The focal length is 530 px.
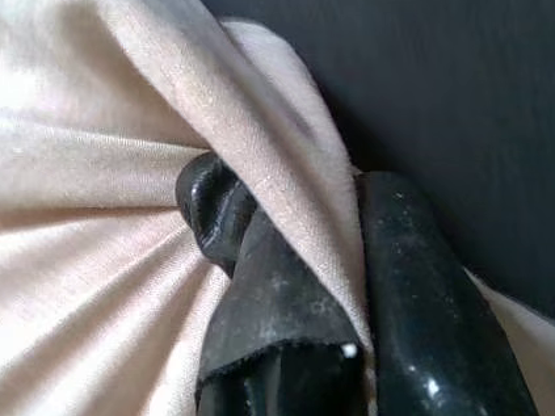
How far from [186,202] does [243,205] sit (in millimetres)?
16

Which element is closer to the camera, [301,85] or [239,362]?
[239,362]

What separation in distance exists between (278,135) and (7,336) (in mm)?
62

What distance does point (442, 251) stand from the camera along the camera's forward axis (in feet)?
0.206

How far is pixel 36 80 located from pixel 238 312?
62 mm

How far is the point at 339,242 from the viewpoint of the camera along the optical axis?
0.062m

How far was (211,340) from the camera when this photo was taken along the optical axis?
61mm

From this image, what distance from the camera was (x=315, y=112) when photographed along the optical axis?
0.088m

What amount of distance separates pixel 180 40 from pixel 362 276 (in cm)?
4.0

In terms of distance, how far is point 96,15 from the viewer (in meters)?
0.080

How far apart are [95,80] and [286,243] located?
51 mm

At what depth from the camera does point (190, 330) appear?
0.093m

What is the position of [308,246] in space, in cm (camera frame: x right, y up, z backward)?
(0.4, -0.4, -6.1)

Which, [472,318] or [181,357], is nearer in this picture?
[472,318]

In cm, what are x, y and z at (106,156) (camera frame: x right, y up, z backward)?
(-3.1, 0.9, -9.6)

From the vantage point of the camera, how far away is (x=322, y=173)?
0.070 meters

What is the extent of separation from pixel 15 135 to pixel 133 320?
0.130ft

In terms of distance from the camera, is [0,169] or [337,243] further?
[0,169]

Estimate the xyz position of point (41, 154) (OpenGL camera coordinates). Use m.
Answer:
(-0.043, 0.010, -0.097)

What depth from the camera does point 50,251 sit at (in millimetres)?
100

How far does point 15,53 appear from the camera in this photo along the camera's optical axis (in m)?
0.094
